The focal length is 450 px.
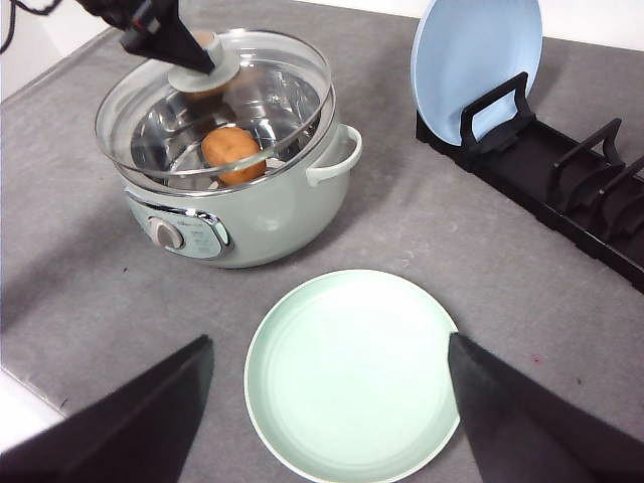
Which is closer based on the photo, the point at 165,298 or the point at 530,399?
the point at 530,399

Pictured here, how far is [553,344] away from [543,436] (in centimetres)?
38.8

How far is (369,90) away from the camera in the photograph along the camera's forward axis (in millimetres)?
695

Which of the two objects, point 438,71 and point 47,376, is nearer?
point 47,376

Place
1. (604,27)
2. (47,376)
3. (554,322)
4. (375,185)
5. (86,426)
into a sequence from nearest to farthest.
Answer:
(86,426)
(554,322)
(47,376)
(375,185)
(604,27)

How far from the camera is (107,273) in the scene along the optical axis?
54.0 centimetres

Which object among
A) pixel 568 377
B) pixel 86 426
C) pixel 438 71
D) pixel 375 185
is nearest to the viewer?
pixel 86 426

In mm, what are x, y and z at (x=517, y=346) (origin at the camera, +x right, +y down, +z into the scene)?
(174, 99, 425)

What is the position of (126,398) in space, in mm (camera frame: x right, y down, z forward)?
(-40, 31, 89)

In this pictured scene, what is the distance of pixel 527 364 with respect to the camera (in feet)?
1.358

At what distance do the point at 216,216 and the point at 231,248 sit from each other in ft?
0.143

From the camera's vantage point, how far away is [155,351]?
46.9 cm

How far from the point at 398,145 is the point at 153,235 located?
0.335 m

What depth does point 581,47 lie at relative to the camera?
27.19 inches

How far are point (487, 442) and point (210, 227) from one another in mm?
364

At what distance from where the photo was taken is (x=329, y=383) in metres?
0.417

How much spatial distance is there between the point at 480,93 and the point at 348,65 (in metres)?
0.252

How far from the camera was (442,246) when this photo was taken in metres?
0.505

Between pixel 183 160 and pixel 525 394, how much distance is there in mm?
535

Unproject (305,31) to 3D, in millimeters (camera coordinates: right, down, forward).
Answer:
(-46, -376, 825)

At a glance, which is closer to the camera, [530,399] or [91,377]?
[530,399]

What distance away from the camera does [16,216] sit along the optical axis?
61.8 centimetres

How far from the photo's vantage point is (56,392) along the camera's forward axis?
0.454 m
